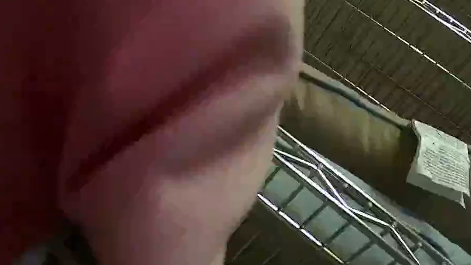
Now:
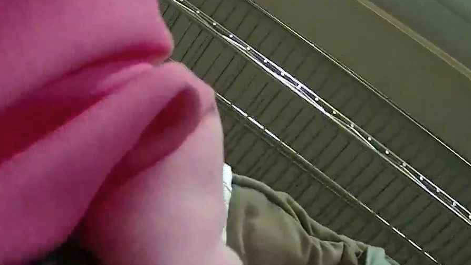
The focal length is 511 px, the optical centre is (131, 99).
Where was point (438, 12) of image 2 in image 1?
out of view
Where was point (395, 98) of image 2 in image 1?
out of view
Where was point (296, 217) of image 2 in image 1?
out of view
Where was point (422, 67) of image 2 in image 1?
out of view
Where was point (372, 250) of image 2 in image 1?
out of view
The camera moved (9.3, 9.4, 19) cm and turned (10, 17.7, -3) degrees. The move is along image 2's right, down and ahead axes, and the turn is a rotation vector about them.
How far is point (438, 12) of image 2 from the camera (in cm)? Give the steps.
Same point in image 1: out of view, so can't triangulate
Depth by eye ≈ 68.2 cm
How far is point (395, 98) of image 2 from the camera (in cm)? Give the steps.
Same point in image 1: out of view, so can't triangulate
Depth by eye ≈ 66.4 cm
